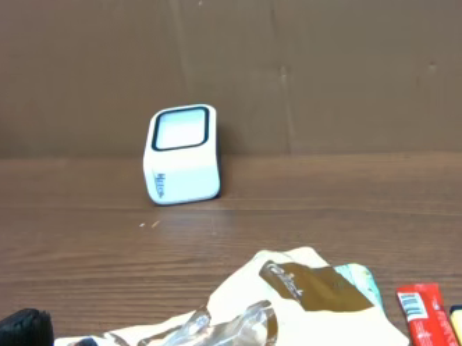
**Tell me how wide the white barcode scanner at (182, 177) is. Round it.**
9 cm.

